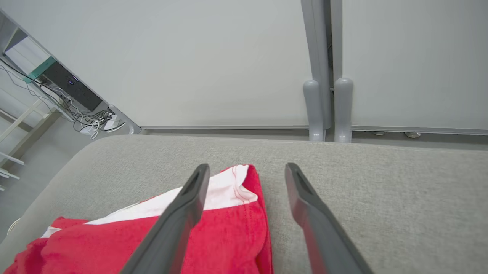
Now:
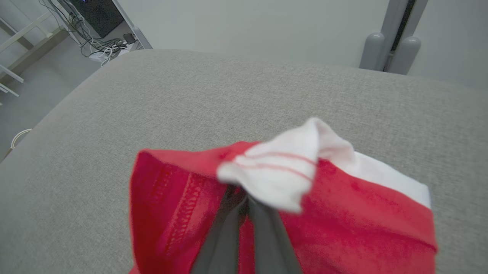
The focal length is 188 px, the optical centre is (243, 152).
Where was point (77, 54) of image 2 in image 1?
[70, 130]
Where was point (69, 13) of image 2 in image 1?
[59, 96]
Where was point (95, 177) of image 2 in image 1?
out of view
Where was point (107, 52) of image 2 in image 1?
[95, 125]
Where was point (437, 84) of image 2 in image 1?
[325, 160]
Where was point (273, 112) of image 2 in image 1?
hidden
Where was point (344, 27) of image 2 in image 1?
[280, 79]
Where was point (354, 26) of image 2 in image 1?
[288, 77]
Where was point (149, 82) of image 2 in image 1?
[89, 182]
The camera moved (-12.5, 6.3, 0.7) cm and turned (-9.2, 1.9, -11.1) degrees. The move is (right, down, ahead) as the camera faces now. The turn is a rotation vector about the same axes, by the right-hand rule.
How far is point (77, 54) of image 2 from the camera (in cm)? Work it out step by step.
In image 1: (70, 130)
Lens distortion: too large to triangulate
Depth ~ 151.2 cm
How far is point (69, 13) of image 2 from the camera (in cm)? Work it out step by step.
In image 1: (59, 96)
Lens distortion: too large to triangulate
Depth ~ 127.2 cm
